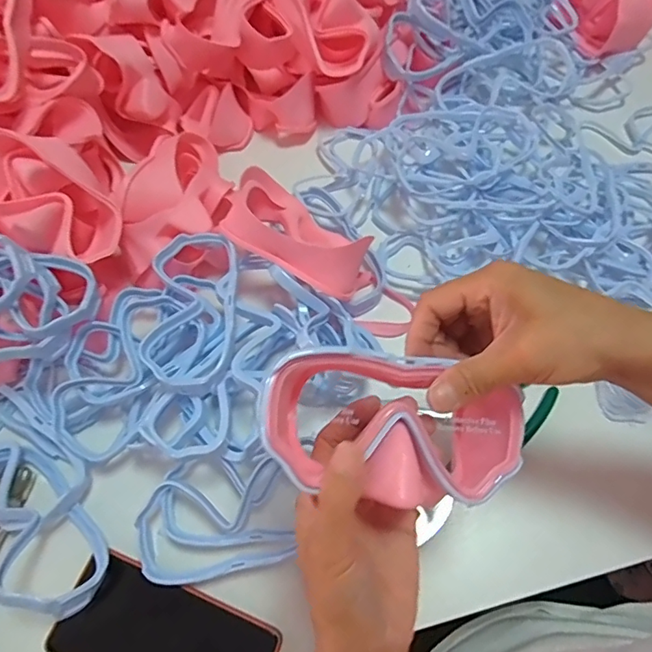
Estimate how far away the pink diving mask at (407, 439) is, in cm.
27.4
